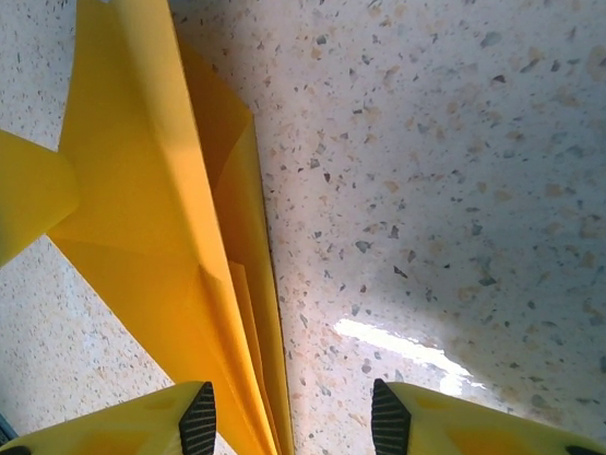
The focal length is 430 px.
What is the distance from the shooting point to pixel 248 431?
144mm

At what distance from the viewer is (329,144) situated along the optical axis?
0.12m

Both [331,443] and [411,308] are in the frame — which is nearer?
[411,308]

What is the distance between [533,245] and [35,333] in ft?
1.03

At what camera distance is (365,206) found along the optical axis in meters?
0.11

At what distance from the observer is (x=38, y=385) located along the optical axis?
0.985 ft

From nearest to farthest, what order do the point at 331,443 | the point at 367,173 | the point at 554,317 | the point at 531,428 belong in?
the point at 531,428
the point at 554,317
the point at 367,173
the point at 331,443

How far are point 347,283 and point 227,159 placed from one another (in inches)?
2.07

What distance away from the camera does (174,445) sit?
63 millimetres

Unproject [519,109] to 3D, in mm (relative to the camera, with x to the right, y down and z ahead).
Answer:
(43, -23, 88)

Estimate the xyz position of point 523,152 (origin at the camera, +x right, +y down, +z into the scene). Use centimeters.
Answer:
(4.5, -1.5, 8.8)

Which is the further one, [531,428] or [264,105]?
[264,105]

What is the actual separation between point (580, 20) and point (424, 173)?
0.129 feet

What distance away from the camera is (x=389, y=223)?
0.11m

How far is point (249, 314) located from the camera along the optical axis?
0.13m

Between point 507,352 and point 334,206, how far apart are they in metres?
0.06

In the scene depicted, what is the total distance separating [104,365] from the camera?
22.5 cm

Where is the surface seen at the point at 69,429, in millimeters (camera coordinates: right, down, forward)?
(-37, 32, 65)

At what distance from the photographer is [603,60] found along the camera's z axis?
7.9 cm

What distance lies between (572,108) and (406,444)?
6.8 centimetres

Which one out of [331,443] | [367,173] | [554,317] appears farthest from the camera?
[331,443]

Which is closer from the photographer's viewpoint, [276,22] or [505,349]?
[505,349]

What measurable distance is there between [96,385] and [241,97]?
7.56 inches
